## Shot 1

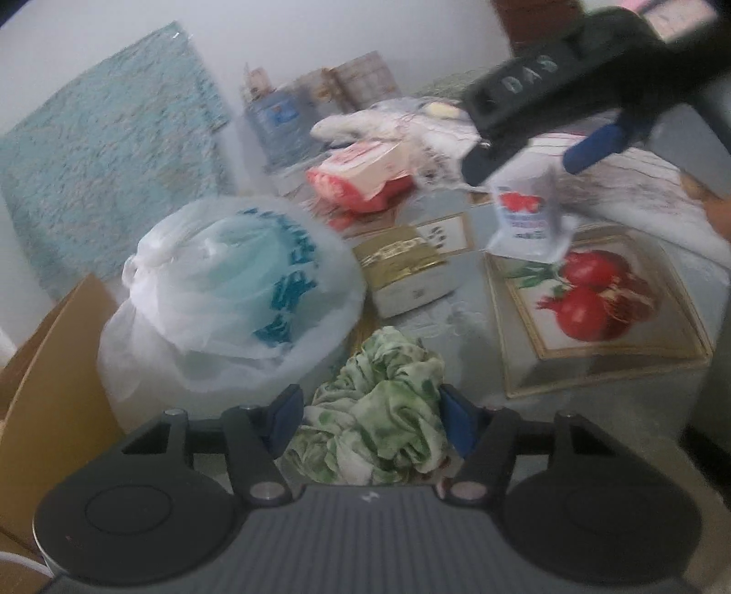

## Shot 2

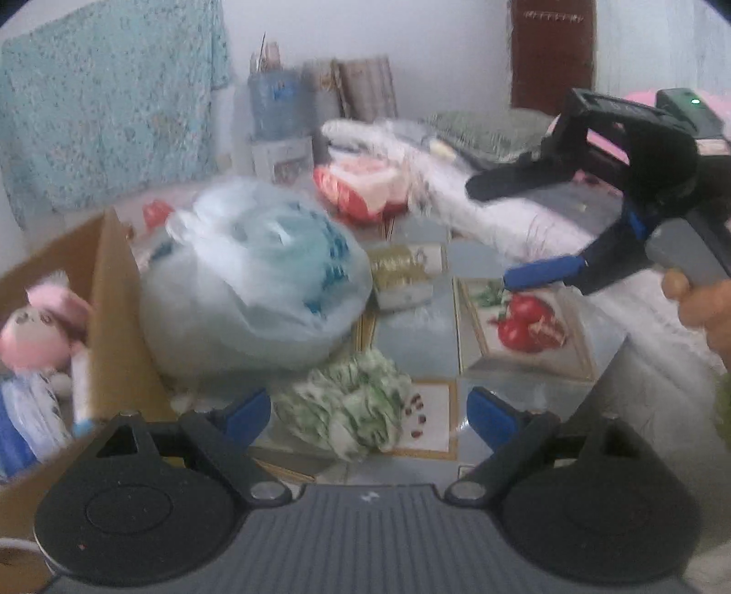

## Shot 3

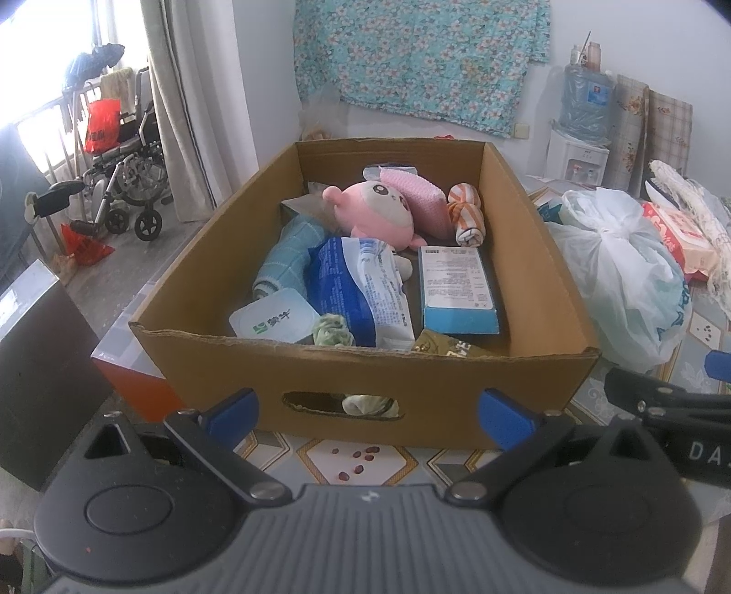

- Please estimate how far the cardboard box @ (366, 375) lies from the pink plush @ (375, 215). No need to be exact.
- Best guess: 26 centimeters.
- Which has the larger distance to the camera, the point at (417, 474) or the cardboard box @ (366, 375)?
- The point at (417, 474) lies farther out.
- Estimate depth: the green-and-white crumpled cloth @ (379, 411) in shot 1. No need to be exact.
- About 13 centimeters from the camera.
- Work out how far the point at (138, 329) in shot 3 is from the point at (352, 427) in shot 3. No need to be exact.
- That's roughly 17 centimeters.
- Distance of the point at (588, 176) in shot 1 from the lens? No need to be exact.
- Around 21 centimeters.
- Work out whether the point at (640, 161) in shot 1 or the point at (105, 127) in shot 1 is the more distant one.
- That would be the point at (105, 127) in shot 1.
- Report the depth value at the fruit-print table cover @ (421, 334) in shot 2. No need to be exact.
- It's about 30 centimeters away.
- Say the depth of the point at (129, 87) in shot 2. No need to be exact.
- Its depth is about 115 centimeters.
